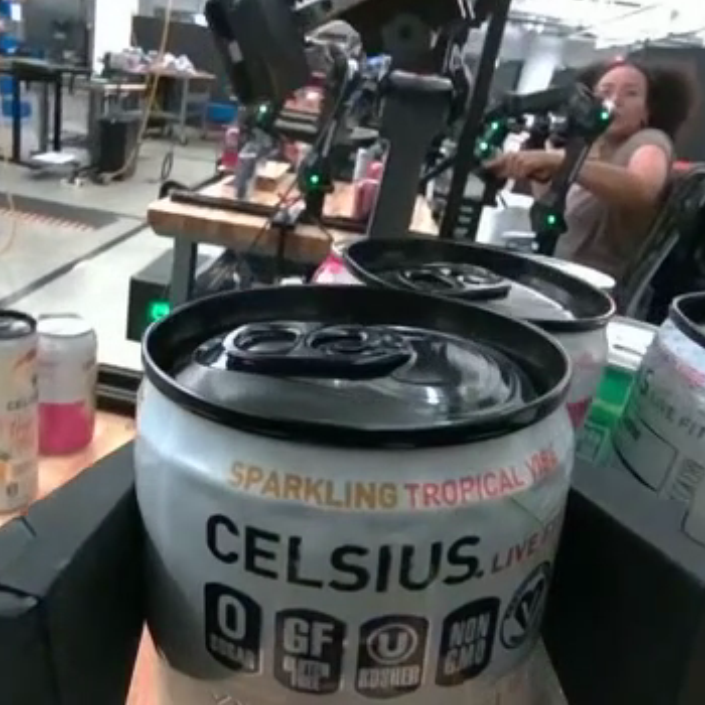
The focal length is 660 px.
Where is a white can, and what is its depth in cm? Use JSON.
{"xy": [351, 496], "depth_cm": 6.5}
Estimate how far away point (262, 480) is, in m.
0.07
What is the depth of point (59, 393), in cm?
58.1
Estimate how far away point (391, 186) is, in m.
0.61
